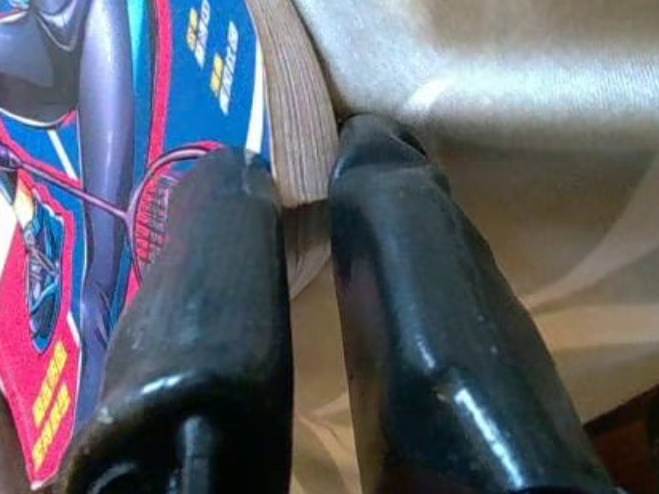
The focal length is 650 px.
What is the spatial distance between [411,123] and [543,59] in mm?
20

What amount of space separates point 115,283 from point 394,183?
75mm

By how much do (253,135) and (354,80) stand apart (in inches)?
0.69

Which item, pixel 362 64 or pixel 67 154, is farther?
pixel 67 154

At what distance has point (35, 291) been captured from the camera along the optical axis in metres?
0.174

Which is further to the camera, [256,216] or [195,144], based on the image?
[195,144]

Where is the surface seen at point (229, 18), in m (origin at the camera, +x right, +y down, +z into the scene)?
(-0.016, -0.037, 0.102)

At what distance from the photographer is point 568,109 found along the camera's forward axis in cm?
8.1

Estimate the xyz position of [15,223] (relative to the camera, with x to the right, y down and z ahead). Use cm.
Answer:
(-9.0, -0.7, 17.6)

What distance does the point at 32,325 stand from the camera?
0.586 feet

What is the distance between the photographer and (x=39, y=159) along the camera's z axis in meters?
0.156

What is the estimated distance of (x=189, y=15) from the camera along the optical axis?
0.345 ft

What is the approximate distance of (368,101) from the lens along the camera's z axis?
96 millimetres

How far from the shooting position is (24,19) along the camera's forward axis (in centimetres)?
14.3

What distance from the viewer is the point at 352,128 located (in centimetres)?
9.6

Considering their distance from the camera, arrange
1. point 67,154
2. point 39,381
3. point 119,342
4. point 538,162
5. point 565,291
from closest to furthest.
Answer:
point 119,342, point 538,162, point 565,291, point 67,154, point 39,381

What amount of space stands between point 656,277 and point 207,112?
0.078 metres

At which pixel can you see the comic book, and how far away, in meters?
(56, 96), 0.139 meters
